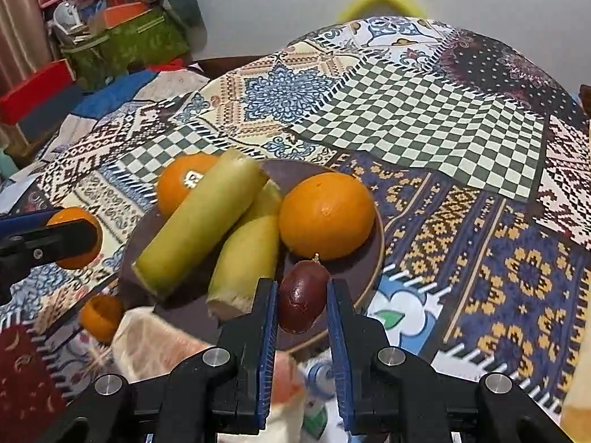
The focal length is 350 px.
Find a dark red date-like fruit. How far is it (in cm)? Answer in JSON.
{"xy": [303, 289], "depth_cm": 12.0}
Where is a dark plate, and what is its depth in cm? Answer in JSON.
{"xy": [183, 309], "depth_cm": 21.9}
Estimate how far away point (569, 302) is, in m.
0.183
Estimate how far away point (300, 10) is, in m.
1.324
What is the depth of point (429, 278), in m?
0.210
